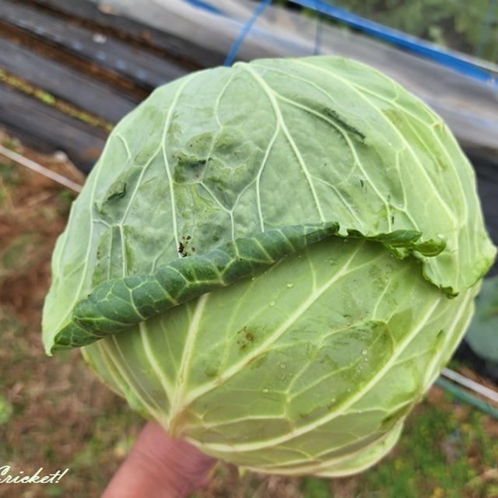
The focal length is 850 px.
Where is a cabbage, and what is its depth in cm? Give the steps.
Location: (273, 261)
Opposite edges: (49, 352), (472, 174)
Size in pixels = √((472 − 49)² + (352 − 174)²) = 459 px
Physical size ≈ 19.5 cm
Distance from the camera = focal length × physical size ÷ size in pixels = 850 × 19.5 ÷ 459 = 36.1 cm
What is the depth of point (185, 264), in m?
0.333
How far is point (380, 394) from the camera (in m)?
0.364
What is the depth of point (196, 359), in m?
0.359
